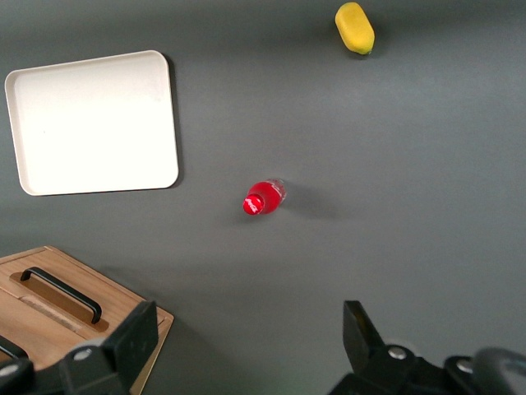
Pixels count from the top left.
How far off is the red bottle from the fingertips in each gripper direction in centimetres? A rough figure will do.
Right 0cm / up 1cm / forward 29cm

